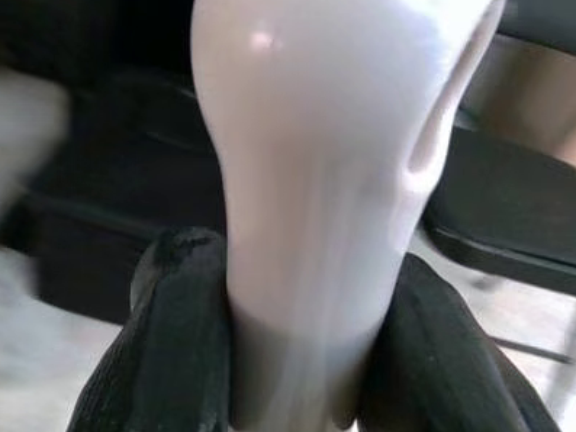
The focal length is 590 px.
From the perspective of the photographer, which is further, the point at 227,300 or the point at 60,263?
the point at 60,263

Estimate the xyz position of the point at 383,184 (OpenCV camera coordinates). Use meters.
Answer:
(0.010, -0.003, 0.061)

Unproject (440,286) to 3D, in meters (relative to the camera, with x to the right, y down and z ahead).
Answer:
(0.020, 0.009, 0.077)

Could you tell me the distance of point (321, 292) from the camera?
0.219ft

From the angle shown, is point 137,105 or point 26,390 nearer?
point 26,390

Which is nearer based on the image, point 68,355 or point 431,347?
point 431,347

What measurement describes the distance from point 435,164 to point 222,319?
0.03 meters

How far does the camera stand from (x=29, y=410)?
77.1 centimetres

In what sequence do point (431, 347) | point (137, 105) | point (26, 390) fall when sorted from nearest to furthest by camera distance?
point (431, 347) < point (26, 390) < point (137, 105)

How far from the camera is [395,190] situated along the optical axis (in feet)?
0.20

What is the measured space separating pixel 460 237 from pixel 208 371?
2.474 feet

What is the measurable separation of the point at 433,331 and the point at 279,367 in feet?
0.06

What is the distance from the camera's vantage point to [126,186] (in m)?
0.84

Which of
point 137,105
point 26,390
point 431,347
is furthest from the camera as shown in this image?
point 137,105

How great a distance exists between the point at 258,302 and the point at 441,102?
0.099 ft

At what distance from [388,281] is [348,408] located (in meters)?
0.02

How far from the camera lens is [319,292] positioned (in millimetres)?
67

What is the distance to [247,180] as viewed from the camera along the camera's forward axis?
6.3cm

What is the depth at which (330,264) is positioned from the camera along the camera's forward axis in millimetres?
65

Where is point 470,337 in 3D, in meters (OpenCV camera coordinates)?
(0.021, 0.014, 0.068)

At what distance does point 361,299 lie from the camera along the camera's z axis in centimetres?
6.9

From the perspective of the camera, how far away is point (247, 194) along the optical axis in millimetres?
64
